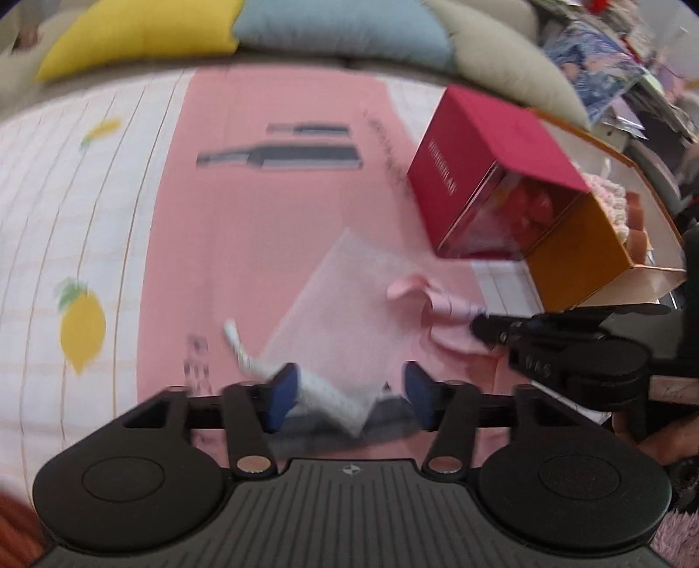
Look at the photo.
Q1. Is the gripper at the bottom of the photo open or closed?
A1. The gripper is open, with a gap between its two fingers.

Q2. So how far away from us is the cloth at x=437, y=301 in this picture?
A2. 23.4 centimeters

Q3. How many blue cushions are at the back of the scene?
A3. One

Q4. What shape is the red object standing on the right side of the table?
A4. It is box-shaped, with flat rectangular sides.

